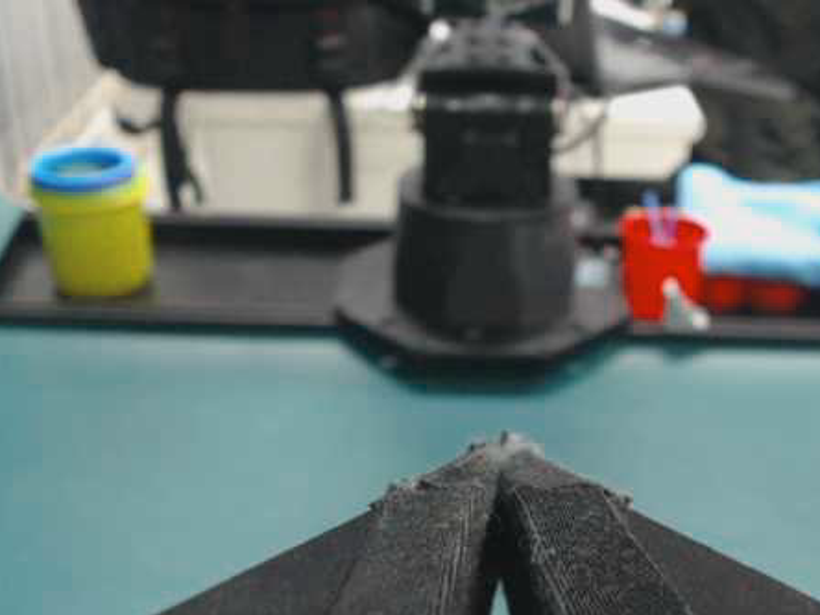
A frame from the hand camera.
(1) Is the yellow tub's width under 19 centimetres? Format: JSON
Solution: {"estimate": true}
